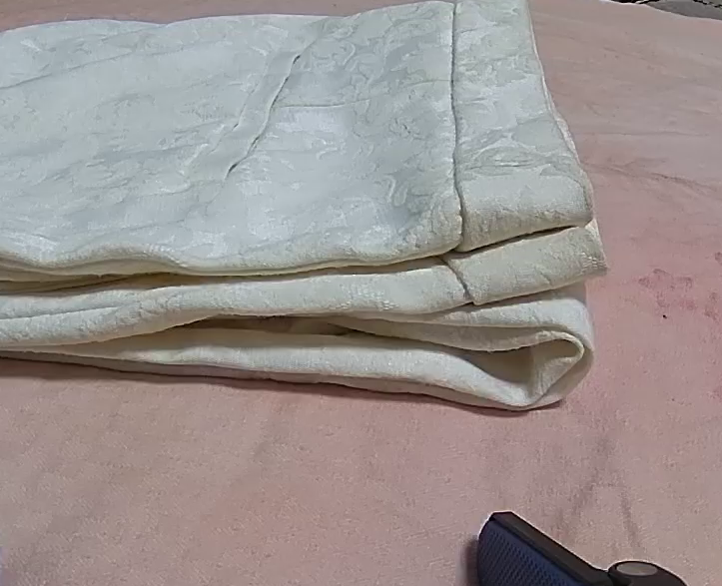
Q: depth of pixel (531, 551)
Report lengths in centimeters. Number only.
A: 11.6
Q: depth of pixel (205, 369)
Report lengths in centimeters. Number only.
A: 17.7
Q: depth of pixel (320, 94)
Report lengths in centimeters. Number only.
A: 26.1
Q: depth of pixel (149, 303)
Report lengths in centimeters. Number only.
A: 16.6
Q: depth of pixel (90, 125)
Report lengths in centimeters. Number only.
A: 24.5
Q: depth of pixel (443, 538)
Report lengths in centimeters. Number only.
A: 14.6
